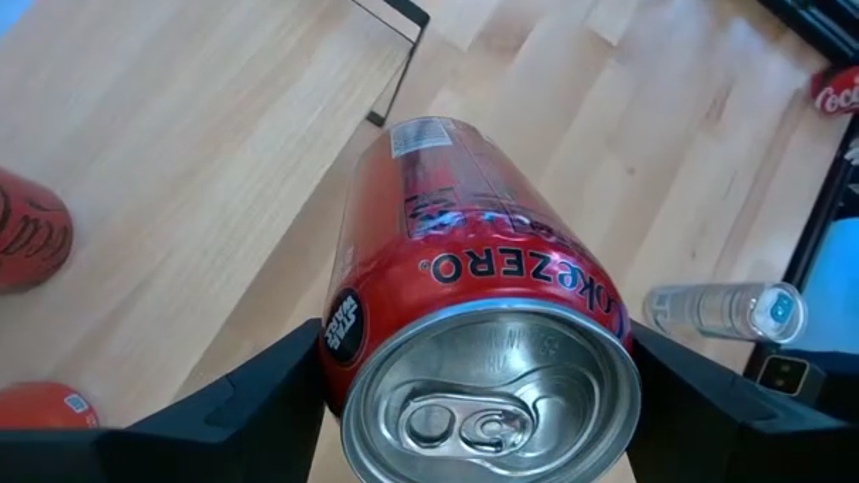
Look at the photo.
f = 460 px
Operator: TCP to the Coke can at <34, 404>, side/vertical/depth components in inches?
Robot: 7.5 inches left / 3.3 inches down / 3.3 inches forward
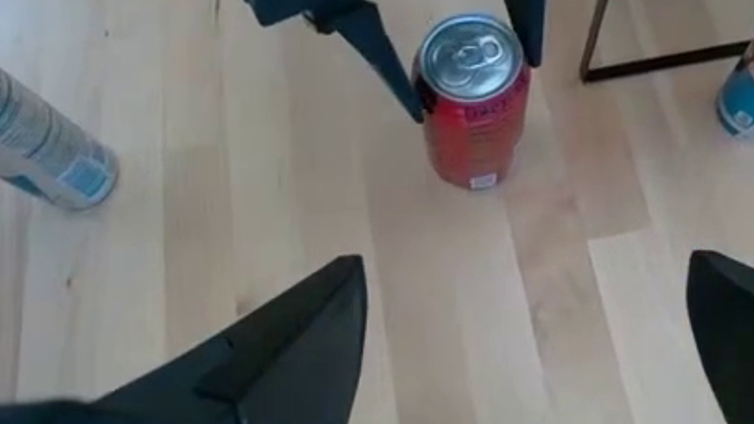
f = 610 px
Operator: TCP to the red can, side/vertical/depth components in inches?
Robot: 0.3 inches left / 0.1 inches up / 8.7 inches forward
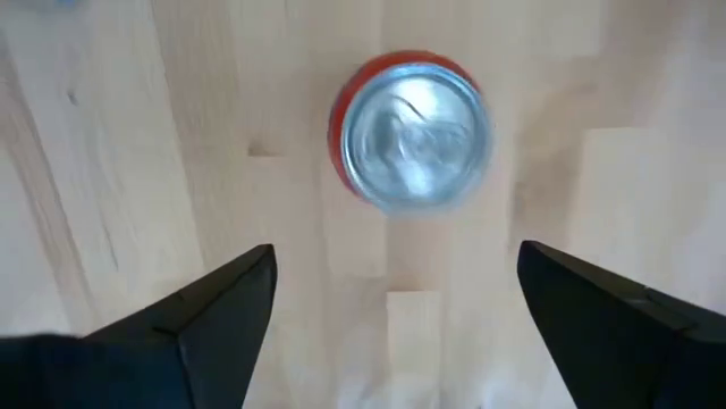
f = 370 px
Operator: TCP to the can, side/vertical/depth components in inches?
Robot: 0.3 inches right / 1.2 inches up / 1.6 inches forward
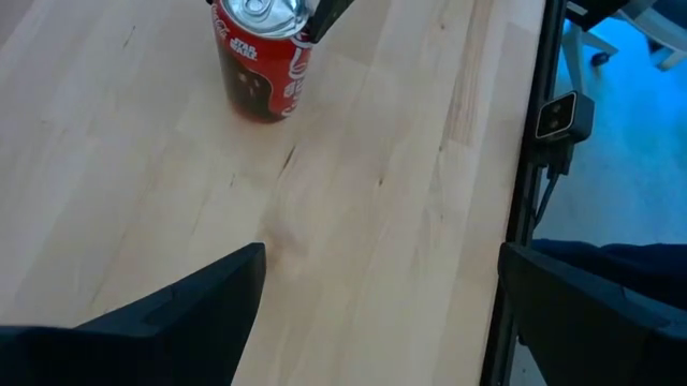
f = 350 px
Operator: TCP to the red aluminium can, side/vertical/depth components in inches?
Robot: 2.4 inches left / 2.8 inches up / 5.1 inches forward
